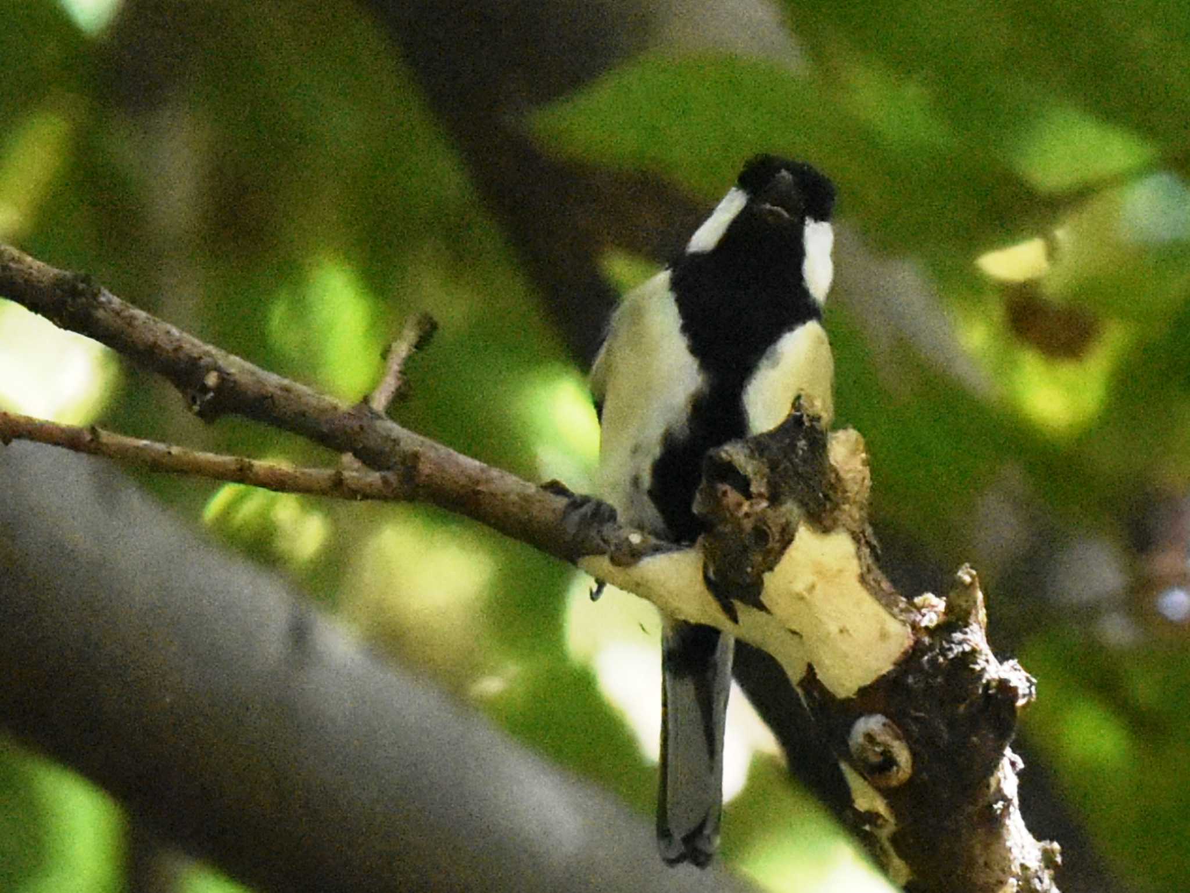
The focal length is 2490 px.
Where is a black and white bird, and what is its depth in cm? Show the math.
Position in the image: (701, 402)
Edge pixels: (663, 855), (753, 160)
Size in pixels = √((753 − 663)² + (855 − 160)²) = 701 px
Real size ≈ 14.3 cm
Distance = focal length × real size ÷ size in pixels = 2490 × 14.3 ÷ 701 = 50.8 cm
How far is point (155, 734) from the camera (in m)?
0.441
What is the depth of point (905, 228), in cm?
40.7
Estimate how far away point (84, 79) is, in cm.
51.8
